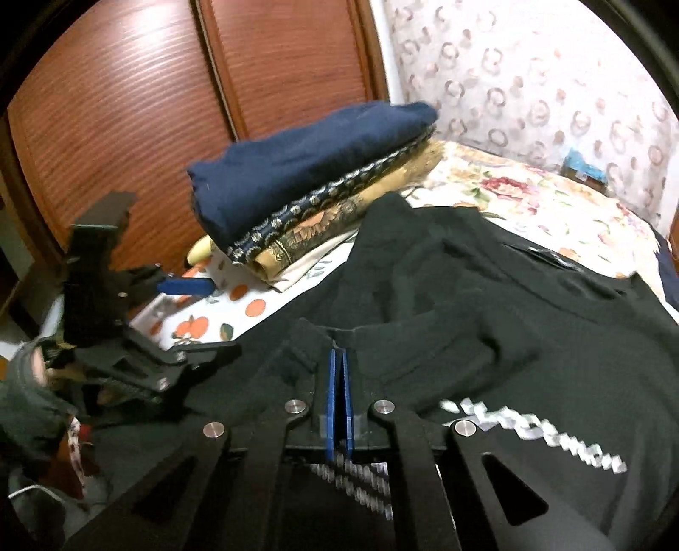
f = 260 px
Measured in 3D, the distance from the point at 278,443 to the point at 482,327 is 17.8 cm.
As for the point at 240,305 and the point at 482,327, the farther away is the point at 240,305.
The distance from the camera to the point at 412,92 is 158.1 cm.
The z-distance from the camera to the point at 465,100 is 136.4 cm.
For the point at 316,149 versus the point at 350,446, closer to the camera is the point at 350,446.
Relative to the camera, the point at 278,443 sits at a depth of 6.3 cm.
